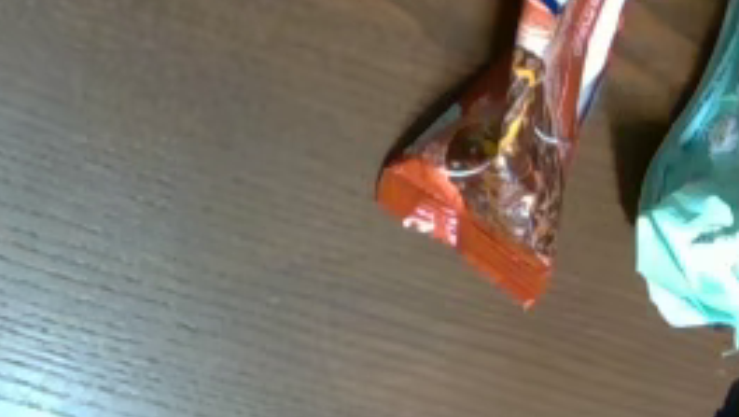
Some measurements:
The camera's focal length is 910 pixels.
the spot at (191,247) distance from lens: 252 millimeters
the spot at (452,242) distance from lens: 257 millimeters
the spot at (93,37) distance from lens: 226 millimeters
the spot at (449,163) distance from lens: 241 millimeters
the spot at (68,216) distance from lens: 239 millimeters
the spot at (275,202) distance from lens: 254 millimeters
